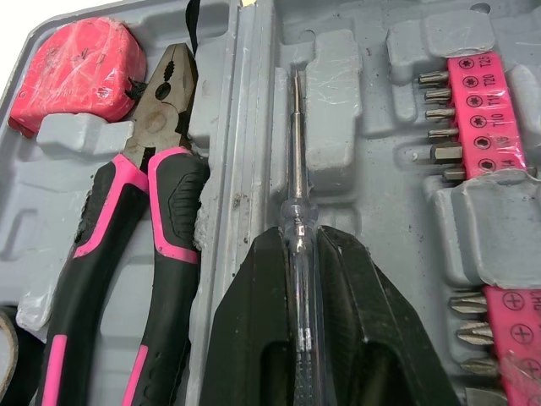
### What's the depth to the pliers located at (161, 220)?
11.2 cm

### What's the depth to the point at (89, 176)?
14.4 cm

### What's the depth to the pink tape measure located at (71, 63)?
15.9 cm

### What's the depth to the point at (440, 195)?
10.1 cm

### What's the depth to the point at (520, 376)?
7.9 cm

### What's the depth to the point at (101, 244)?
11.8 cm

